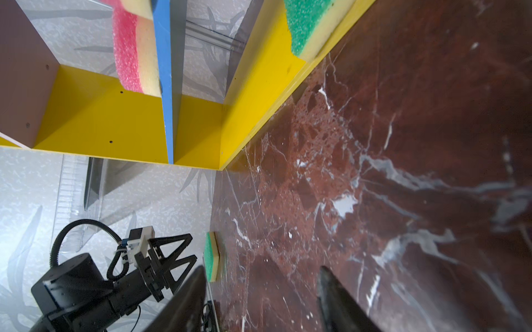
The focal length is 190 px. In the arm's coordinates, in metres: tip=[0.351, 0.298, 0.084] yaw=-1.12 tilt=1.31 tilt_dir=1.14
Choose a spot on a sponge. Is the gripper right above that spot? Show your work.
Sponge: pixel (314, 17)
Going straight down, the gripper lands at: (361, 267)
Offset right in the image: about 0.028 m, after correcting for the viewing angle (in raw pixels, the point is left of the landing spot)
Offset up in the image: about 0.165 m
Image right, in the arm's axes = (cos(yaw), sin(yaw)) = (cos(-1.12), sin(-1.12)) = (0.436, -0.900)
Image up, in the arm's axes = (-sin(yaw), cos(yaw)) = (0.900, 0.436)
Move = offset right * image right + offset up * image up = 0.028 * (0.436, -0.900) + 0.165 * (0.900, 0.436) = (0.161, 0.047) m
Goal = tip + move = (0.351, 0.298) + (0.161, 0.047) = (0.512, 0.345) m
Length of the move = sqrt(0.161^2 + 0.047^2) = 0.168 m
Lined up (within 0.02 m)? 0.168 >= 0.02, so no
